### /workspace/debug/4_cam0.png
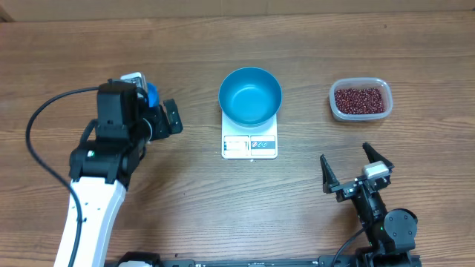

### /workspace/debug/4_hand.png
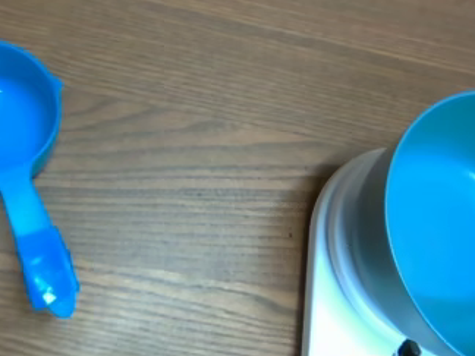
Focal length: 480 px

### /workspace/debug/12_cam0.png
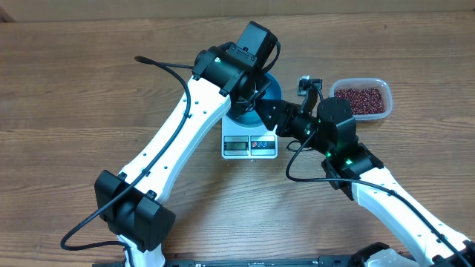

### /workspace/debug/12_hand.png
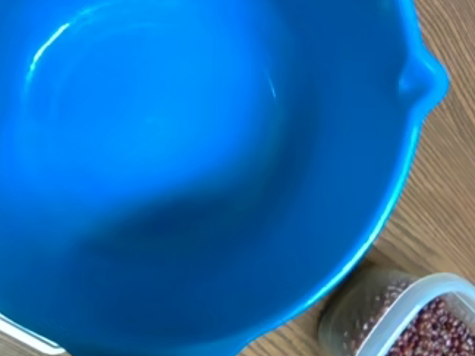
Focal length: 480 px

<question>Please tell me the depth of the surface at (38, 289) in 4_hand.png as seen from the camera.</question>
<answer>The z-distance from the camera to the surface at (38, 289) in 4_hand.png is 234 millimeters.</answer>
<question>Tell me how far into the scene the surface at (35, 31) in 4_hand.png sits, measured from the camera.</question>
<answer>From the lens, the surface at (35, 31) in 4_hand.png is about 336 millimeters away.</answer>
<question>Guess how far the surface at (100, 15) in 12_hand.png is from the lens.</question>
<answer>The camera sees the surface at (100, 15) in 12_hand.png at a depth of 117 millimeters.</answer>
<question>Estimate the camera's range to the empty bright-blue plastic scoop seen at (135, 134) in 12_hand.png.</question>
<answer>The empty bright-blue plastic scoop seen at (135, 134) in 12_hand.png appears at a camera distance of 120 millimeters.</answer>
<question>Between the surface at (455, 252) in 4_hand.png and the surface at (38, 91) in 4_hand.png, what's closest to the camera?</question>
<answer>The surface at (455, 252) in 4_hand.png and the surface at (38, 91) in 4_hand.png differ in depth, and the closer of them is the surface at (38, 91) in 4_hand.png.</answer>
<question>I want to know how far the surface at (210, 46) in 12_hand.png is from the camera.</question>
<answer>Looking through the camera, the surface at (210, 46) in 12_hand.png is about 121 millimeters away.</answer>
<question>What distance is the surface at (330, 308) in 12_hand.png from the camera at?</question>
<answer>The camera's distance to the surface at (330, 308) in 12_hand.png comes out to 384 millimeters.</answer>
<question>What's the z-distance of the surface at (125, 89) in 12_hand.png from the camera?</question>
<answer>Looking through the camera, the surface at (125, 89) in 12_hand.png is about 119 millimeters away.</answer>
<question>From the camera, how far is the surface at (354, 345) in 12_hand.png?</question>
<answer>The image puts the surface at (354, 345) in 12_hand.png at a depth of 338 millimeters.</answer>
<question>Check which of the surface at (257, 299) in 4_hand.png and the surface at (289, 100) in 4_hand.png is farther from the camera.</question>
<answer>Given the surface at (257, 299) in 4_hand.png and the surface at (289, 100) in 4_hand.png, the farther one from the lens is the surface at (289, 100) in 4_hand.png.</answer>
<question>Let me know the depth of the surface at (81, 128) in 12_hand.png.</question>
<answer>The depth of the surface at (81, 128) in 12_hand.png is 117 millimeters.</answer>
